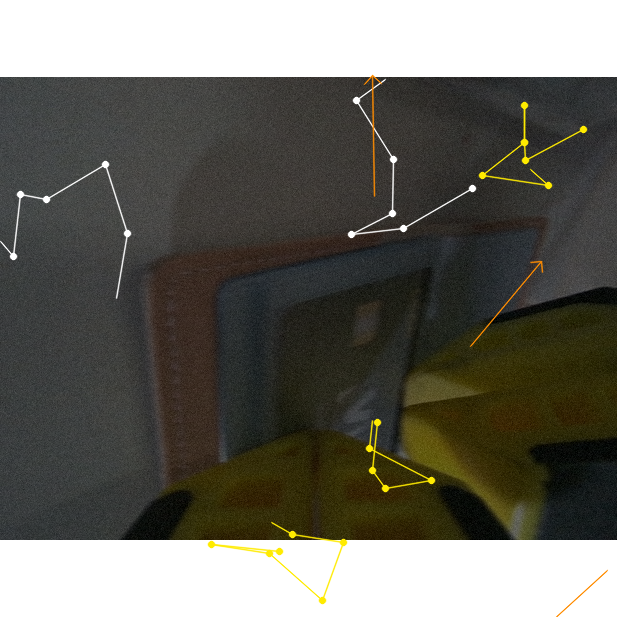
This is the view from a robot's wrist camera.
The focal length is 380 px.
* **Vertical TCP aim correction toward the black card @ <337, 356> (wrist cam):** up
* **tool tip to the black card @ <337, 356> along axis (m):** 0.01
